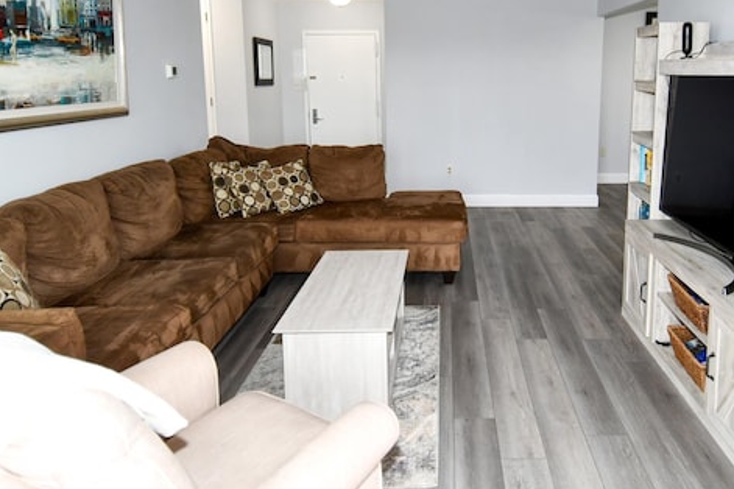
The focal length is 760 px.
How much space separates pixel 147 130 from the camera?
4.93 metres

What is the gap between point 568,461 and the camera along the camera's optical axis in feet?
9.24

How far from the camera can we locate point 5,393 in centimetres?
130

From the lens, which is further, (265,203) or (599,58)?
(599,58)

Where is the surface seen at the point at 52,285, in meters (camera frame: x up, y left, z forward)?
(-0.18, 1.38, 3.32)

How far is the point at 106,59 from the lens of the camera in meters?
4.26

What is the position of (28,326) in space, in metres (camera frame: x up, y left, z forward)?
(-0.24, 0.99, 2.23)

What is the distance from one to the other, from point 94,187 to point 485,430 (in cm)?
224

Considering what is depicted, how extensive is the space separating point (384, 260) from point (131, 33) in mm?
2158

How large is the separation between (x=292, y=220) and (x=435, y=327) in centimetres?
138

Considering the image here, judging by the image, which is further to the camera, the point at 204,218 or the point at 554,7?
the point at 554,7

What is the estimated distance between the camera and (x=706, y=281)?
3075 mm

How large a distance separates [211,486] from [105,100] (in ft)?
9.91

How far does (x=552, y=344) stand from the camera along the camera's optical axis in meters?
4.00

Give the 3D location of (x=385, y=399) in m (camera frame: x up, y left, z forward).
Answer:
(-0.60, -0.07, 2.98)

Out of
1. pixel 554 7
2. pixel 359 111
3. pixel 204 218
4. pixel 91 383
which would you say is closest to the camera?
pixel 91 383

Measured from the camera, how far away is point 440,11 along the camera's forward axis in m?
7.54

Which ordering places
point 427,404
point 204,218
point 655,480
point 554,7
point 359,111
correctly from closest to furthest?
point 655,480, point 427,404, point 204,218, point 554,7, point 359,111

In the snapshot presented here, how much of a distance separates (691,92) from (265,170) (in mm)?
2911

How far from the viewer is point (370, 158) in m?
5.70

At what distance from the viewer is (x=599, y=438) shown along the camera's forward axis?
9.82ft

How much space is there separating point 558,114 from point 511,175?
76cm

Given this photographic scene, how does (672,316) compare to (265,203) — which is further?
(265,203)
